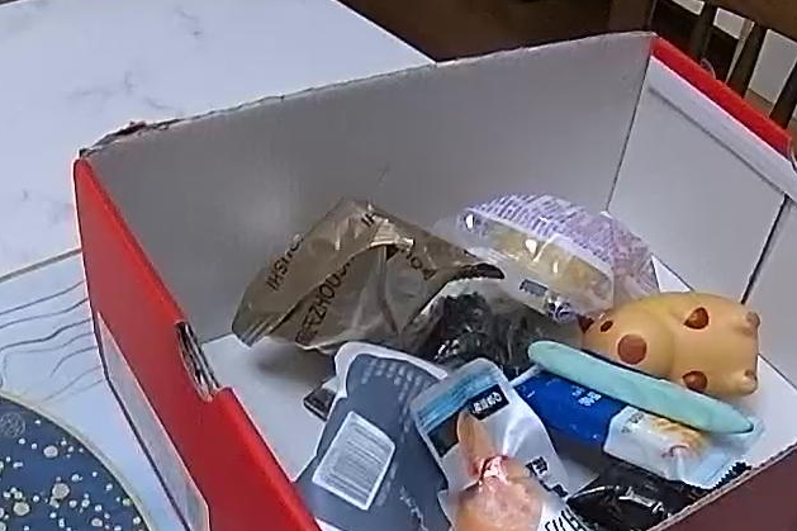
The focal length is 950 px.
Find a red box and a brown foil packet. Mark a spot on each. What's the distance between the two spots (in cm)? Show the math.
Red box: at (618, 126), depth: about 46.8 cm
Brown foil packet: at (357, 275), depth: about 33.6 cm
Gap across the image: about 14.2 cm
Depth gap = 46.8 - 33.6 = 13.2 cm
Straight-line distance = sqrt(gap across the image^2 + depth gap^2) = sqrt(14.2^2 + 13.2^2) = 19.4 cm
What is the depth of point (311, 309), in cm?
34.4
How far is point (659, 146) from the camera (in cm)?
45.9
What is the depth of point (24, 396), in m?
0.360
